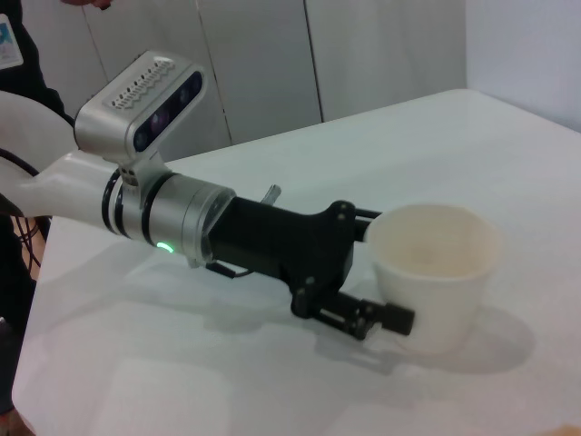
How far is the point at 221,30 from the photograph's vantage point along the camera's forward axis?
81.35 inches

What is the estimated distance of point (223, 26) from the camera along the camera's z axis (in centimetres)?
206.1

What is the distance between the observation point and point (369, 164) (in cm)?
65.3

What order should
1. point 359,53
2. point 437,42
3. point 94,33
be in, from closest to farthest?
point 437,42 → point 359,53 → point 94,33

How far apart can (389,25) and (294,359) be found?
130.7cm

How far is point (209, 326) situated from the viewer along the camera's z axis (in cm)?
43.3

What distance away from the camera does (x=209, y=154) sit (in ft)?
2.462

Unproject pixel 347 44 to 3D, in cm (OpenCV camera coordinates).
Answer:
(16.5, -57.3, 180.4)

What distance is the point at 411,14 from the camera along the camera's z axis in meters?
1.393

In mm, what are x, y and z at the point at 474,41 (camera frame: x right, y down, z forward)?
(249, -250, 778)

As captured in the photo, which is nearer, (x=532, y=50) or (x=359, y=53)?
(x=532, y=50)

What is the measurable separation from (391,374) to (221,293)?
0.169m

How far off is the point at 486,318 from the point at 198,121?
1978mm

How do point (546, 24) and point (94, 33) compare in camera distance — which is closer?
point (546, 24)

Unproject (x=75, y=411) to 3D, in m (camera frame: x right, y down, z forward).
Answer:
(-0.150, 0.130, 0.376)

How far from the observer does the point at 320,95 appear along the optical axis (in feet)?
7.196

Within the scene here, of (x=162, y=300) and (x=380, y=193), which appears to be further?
(x=380, y=193)

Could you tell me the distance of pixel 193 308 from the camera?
458 mm

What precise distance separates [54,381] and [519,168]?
1.587 ft

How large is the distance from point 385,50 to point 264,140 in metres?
0.930

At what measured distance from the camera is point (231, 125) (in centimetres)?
225.6

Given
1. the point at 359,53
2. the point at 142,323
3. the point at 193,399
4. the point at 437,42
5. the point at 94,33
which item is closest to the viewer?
the point at 193,399
